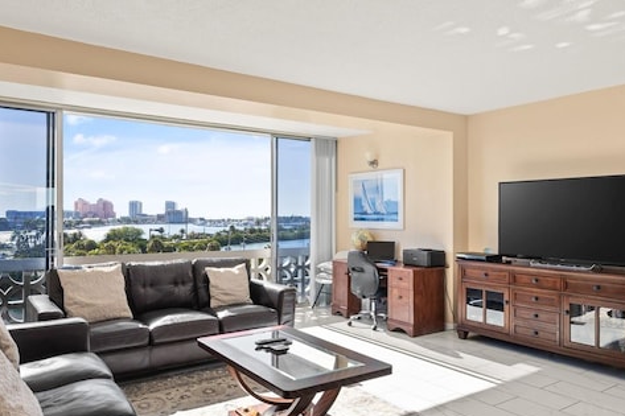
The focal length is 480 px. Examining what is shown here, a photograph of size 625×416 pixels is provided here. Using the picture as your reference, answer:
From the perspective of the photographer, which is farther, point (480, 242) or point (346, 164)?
point (346, 164)

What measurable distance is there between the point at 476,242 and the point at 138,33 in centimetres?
416

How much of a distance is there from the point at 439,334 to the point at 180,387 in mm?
2972

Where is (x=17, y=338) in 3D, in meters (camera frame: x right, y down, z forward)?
(-1.89, 0.84, 3.10)

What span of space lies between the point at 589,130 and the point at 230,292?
3745mm

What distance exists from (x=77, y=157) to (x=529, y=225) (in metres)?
4.79

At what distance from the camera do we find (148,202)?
19.0ft

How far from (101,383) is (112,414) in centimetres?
44

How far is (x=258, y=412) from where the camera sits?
122 inches

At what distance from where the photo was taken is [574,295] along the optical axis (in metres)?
4.17

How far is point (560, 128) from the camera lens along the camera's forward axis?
4774 mm

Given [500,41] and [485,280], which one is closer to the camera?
[500,41]

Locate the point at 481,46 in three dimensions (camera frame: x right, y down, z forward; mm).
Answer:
(1167, -1111, 3358)

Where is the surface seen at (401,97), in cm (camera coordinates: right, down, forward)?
(87, -109, 480)

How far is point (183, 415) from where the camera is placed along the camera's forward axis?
3.21 meters

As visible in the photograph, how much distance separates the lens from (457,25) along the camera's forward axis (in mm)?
2993

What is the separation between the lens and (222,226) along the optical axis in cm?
638

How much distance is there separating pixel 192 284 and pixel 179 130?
2172 millimetres

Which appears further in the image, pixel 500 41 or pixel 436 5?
pixel 500 41

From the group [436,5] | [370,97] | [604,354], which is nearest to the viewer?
[436,5]

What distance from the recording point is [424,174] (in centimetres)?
598

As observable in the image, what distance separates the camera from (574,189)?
4.39 meters

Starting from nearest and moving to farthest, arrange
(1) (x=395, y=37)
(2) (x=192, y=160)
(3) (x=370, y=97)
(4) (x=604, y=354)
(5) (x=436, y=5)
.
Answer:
(5) (x=436, y=5), (1) (x=395, y=37), (4) (x=604, y=354), (3) (x=370, y=97), (2) (x=192, y=160)
